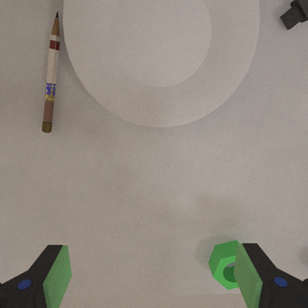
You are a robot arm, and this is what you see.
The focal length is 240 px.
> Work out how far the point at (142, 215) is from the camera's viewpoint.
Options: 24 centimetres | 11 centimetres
24 centimetres
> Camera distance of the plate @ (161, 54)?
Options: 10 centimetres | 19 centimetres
19 centimetres
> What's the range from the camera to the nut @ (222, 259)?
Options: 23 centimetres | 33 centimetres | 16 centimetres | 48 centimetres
23 centimetres
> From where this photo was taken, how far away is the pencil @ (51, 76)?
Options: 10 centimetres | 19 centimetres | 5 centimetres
19 centimetres
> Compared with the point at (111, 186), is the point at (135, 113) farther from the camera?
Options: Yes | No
No
